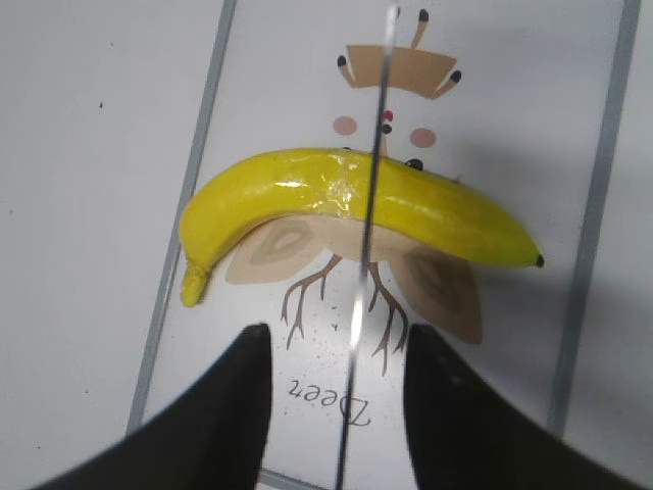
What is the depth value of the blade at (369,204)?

25 centimeters or so.

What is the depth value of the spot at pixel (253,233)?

28 centimeters or so.

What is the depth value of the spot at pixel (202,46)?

29 centimeters or so.

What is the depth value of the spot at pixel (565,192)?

25 centimeters or so.

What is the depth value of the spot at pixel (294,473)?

27 centimeters or so.

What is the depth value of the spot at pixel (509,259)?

24 centimeters or so.

